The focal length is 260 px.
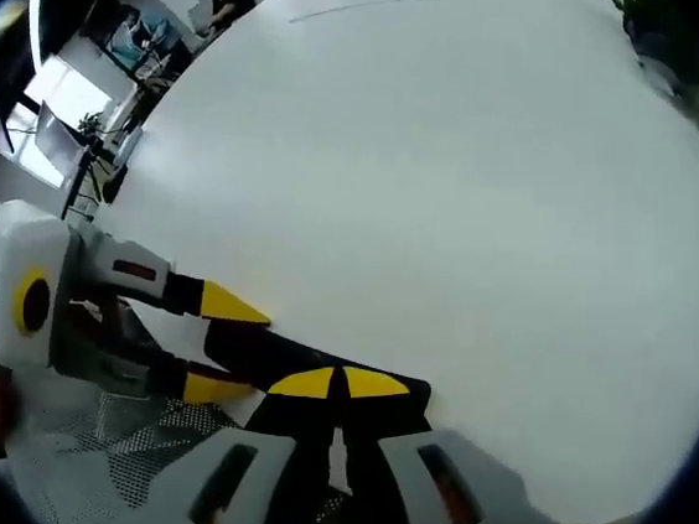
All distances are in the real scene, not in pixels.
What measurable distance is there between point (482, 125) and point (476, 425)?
0.194 m

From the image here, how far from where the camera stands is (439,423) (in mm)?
116

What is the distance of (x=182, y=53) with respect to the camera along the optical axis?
143.3cm

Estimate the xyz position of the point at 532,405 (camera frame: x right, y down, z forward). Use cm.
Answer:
(9.9, 7.8, 9.9)

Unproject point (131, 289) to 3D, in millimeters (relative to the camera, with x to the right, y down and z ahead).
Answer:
(-119, 17, 107)

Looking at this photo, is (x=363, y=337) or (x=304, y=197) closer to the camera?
(x=363, y=337)

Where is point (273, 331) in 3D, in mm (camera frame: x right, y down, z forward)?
(-50, 47, 166)

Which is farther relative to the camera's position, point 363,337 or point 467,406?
point 363,337

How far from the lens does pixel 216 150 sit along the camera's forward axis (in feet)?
0.853

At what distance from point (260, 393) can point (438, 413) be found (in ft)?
0.369

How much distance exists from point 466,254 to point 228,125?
302mm

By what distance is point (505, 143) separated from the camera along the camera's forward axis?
0.145 metres

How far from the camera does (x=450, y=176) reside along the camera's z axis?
153 millimetres

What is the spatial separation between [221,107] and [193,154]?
8.7cm

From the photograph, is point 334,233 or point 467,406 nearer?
point 467,406

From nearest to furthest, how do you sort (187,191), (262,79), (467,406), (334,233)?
1. (467,406)
2. (334,233)
3. (187,191)
4. (262,79)

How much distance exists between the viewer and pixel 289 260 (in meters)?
0.177

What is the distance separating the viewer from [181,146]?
0.310 metres

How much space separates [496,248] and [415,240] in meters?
0.048

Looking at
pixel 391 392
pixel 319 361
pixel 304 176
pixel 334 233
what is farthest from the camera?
pixel 304 176

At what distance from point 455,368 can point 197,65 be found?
87.8cm

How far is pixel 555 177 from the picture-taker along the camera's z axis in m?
0.126

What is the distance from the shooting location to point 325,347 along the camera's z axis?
0.150 metres
